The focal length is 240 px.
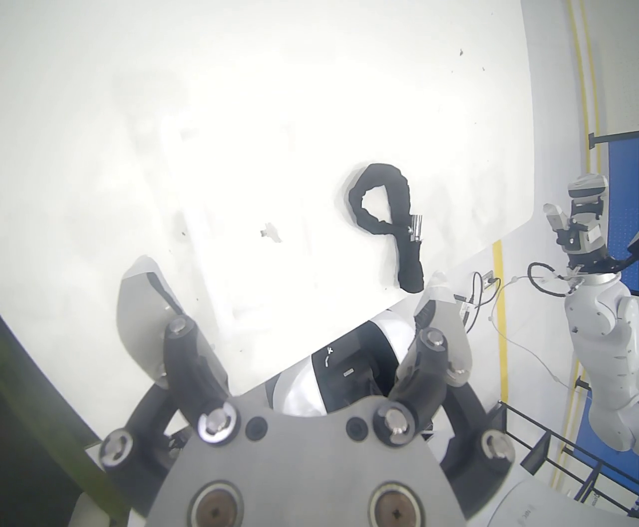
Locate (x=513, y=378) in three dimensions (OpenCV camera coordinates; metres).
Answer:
(1.808, 1.022, 2.003)

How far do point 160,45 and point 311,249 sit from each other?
290 millimetres

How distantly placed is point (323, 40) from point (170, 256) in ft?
1.119

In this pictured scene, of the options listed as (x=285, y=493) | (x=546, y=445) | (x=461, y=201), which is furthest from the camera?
(x=546, y=445)

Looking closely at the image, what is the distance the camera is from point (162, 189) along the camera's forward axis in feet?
0.850

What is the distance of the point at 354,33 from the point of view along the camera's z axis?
1.036 ft

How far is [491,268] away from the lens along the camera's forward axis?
1568mm

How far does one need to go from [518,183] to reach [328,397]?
828 mm

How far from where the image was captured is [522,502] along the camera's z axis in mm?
345

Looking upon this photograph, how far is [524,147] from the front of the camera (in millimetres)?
535

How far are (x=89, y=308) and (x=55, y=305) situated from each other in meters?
0.032

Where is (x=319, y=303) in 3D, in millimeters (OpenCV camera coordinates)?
(14, 63, 378)

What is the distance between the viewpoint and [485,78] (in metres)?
0.438

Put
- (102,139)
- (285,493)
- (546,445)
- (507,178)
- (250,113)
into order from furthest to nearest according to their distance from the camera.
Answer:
1. (546,445)
2. (507,178)
3. (250,113)
4. (102,139)
5. (285,493)

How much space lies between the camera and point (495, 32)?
1.405 feet

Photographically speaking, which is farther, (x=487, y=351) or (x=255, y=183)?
(x=487, y=351)

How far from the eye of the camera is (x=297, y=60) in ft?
0.964

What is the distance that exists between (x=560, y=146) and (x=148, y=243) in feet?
9.581

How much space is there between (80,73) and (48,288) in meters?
0.221

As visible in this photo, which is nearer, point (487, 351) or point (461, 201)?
point (461, 201)

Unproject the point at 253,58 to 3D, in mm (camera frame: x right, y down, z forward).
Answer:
(-67, -245, 273)

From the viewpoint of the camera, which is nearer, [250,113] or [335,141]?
[250,113]

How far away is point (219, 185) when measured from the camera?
0.279m
